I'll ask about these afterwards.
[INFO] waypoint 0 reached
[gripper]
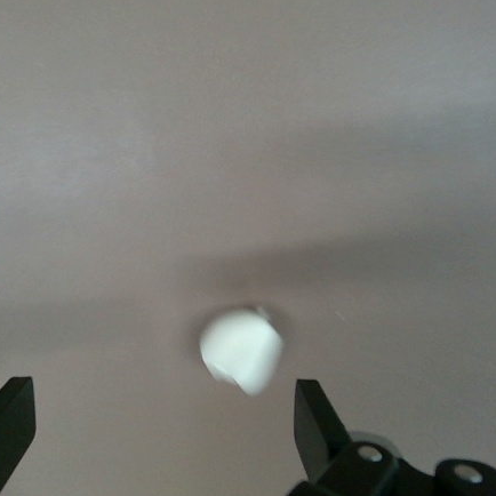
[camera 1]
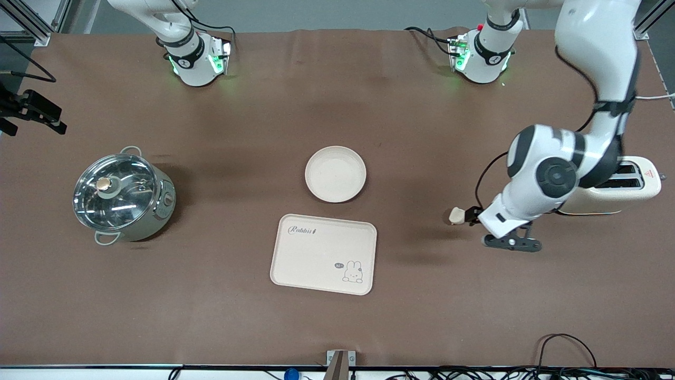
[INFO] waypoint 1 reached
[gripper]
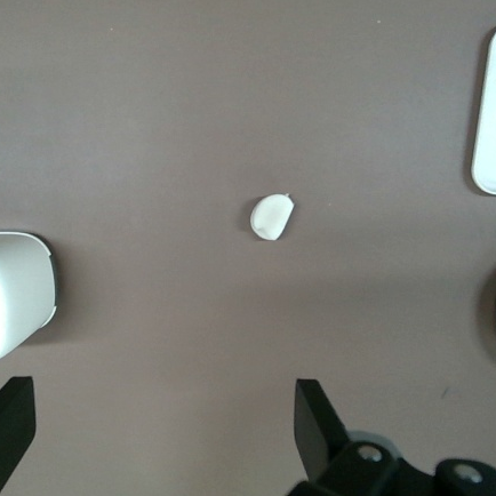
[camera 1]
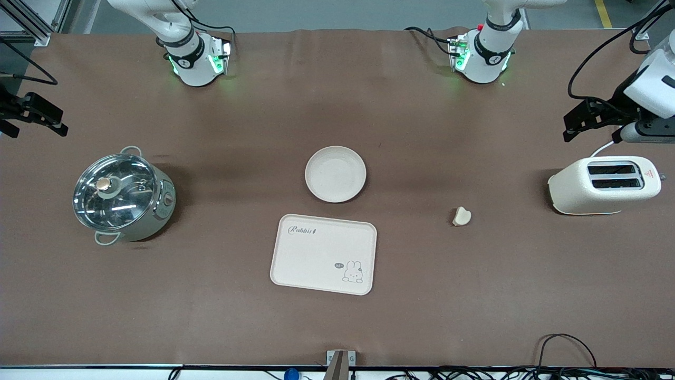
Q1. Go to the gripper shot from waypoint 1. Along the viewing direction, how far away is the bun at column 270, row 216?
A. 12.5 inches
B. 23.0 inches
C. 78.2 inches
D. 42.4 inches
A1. B

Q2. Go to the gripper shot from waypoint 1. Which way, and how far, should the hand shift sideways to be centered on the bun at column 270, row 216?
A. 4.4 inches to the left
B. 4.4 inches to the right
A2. B

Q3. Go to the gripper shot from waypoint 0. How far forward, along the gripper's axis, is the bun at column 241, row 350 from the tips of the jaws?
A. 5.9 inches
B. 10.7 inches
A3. A

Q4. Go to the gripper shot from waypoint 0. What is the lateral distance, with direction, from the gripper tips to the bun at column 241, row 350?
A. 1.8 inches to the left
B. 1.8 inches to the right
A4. B

